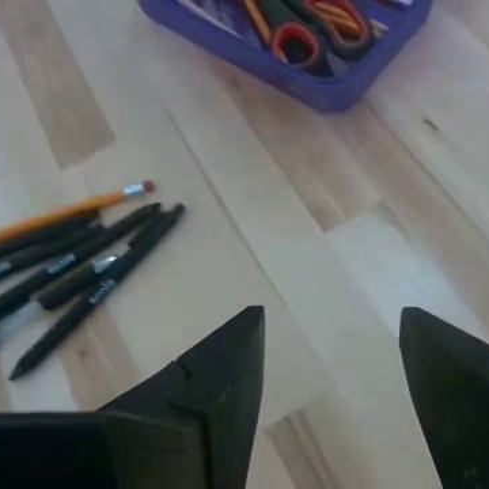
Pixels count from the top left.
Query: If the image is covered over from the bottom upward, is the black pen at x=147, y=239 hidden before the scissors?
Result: Yes
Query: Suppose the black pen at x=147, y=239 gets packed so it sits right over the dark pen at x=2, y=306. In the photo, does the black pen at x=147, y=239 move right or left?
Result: Left
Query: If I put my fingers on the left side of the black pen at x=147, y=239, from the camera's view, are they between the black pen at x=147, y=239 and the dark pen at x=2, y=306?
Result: Yes
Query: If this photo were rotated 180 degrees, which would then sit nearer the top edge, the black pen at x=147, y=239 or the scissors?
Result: The black pen
